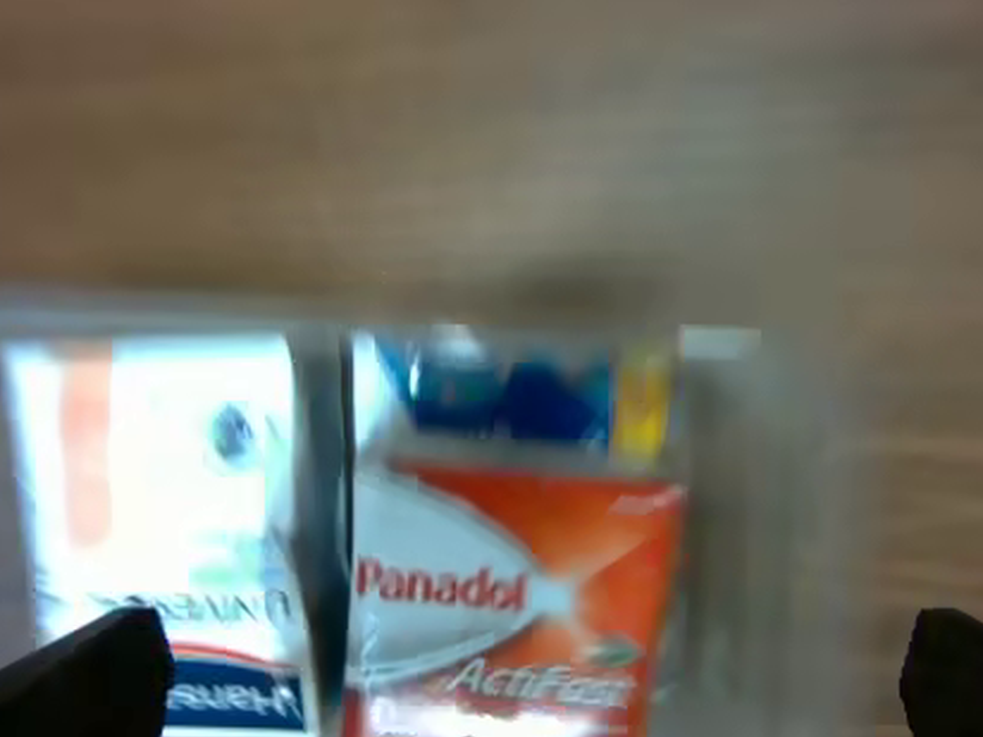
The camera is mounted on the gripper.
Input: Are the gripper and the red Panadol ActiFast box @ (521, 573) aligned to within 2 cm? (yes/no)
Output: No
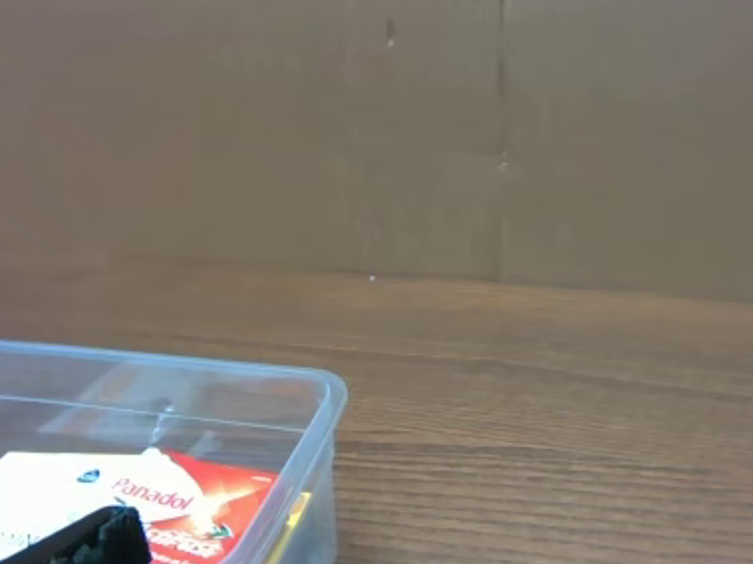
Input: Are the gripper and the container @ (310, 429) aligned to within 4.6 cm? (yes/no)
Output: No
